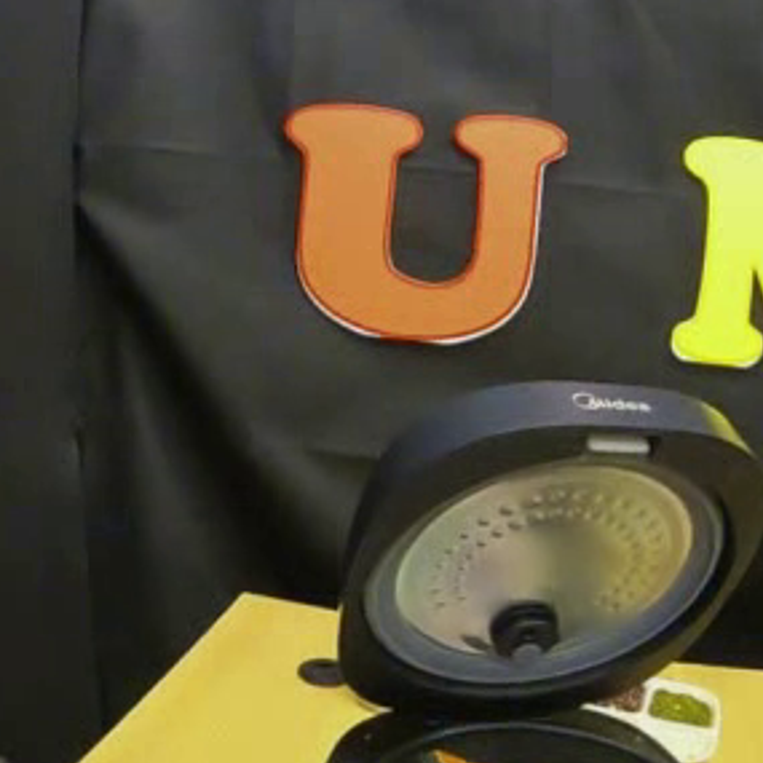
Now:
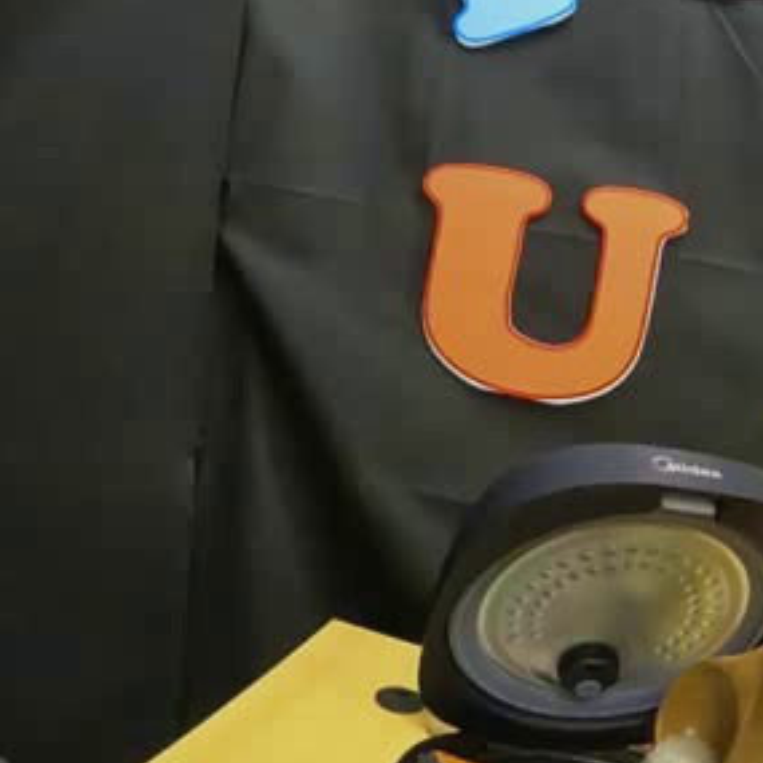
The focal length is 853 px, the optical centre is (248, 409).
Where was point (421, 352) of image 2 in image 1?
[299, 302]
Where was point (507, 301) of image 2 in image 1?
[384, 241]
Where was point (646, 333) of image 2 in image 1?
[534, 262]
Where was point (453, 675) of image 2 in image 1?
[377, 651]
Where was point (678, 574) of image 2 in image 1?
[611, 519]
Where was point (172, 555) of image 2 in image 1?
[68, 544]
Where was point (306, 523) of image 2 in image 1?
[201, 495]
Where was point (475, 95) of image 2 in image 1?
[333, 34]
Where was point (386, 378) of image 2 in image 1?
[266, 333]
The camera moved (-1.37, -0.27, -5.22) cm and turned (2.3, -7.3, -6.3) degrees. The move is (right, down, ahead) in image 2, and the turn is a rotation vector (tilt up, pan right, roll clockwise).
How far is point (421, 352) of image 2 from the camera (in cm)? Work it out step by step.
Same point in image 1: (299, 302)
Lens distortion: too large to triangulate
Depth by eye ≈ 103.1 cm
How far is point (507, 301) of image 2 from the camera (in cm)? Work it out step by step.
Same point in image 1: (384, 241)
Lens distortion: too large to triangulate
Depth by eye ≈ 99.0 cm
